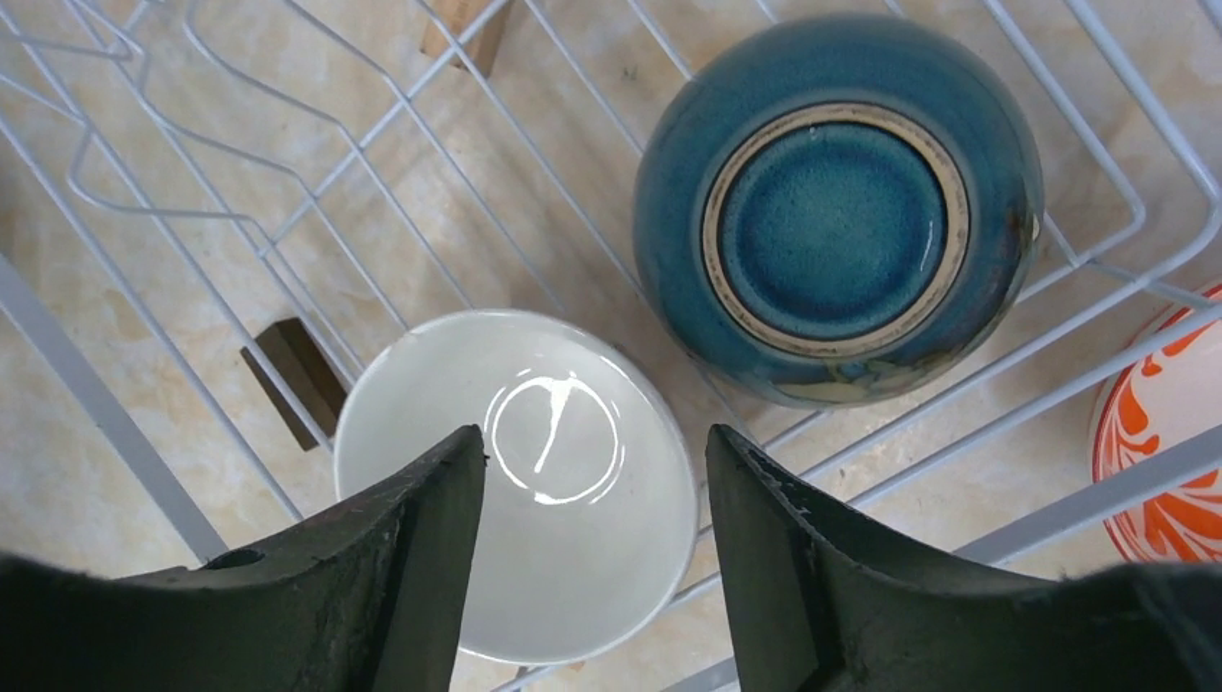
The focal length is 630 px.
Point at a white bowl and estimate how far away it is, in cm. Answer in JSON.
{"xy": [456, 382], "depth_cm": 21.0}
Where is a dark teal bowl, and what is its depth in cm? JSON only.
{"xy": [842, 188], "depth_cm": 14.6}
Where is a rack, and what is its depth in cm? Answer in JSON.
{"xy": [113, 43], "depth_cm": 29.9}
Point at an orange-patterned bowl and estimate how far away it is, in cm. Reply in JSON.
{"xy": [1160, 400], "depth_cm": 20.6}
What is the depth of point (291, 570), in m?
0.066
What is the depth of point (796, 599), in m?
0.081
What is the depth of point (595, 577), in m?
0.209
